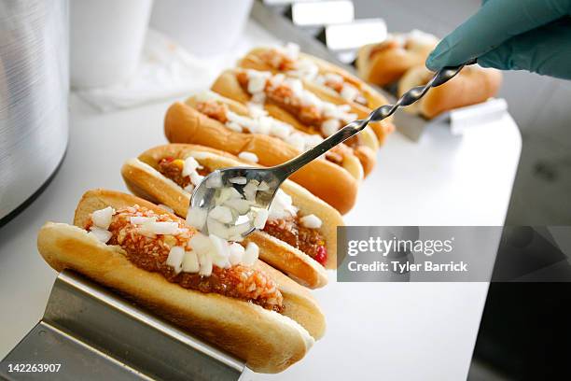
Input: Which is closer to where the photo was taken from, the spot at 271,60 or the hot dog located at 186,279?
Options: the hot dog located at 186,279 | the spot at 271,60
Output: the hot dog located at 186,279
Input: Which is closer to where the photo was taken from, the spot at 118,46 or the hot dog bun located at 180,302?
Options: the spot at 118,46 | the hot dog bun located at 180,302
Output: the hot dog bun located at 180,302
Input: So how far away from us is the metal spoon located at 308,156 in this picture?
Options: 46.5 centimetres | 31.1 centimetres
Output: 46.5 centimetres
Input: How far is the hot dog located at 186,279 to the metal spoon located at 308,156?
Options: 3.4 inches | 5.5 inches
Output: 3.4 inches
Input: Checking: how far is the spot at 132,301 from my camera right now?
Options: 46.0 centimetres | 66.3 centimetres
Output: 46.0 centimetres
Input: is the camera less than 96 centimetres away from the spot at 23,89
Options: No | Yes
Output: Yes
